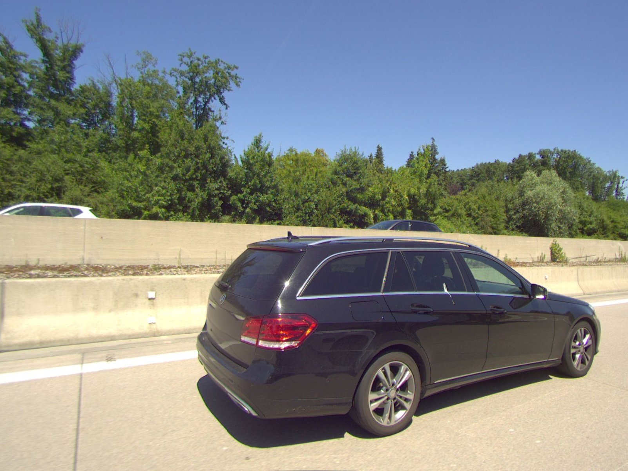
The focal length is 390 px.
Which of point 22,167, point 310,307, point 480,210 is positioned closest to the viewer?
point 310,307

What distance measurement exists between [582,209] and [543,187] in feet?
62.7

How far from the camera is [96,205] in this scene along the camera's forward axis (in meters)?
26.8

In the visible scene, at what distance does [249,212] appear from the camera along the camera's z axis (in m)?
31.2

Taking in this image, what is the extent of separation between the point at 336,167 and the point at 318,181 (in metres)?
2.61

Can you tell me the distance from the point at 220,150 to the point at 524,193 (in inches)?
1622

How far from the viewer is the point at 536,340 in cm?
587

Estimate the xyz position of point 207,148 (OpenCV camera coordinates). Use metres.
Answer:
(-8.62, -6.82, 31.52)

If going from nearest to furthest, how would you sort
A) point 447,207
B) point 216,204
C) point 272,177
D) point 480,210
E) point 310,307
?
point 310,307 → point 216,204 → point 272,177 → point 480,210 → point 447,207

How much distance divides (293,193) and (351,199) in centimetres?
607

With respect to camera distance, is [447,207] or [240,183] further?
[447,207]

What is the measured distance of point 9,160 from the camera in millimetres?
24802

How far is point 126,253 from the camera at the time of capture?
7.68 meters

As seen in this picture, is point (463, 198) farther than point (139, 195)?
Yes

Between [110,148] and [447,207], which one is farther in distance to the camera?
[110,148]

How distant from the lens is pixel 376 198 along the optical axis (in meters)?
37.7

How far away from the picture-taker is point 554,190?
1971 inches

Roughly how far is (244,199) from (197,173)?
5.05 m

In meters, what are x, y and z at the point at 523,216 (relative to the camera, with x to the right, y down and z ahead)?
(28.93, -2.56, 53.12)

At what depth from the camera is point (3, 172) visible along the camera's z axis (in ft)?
79.1

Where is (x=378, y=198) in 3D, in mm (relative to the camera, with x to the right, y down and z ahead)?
(6243, -3428, 37261)

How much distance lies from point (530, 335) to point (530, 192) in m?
51.7

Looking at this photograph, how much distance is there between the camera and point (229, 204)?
3453 centimetres
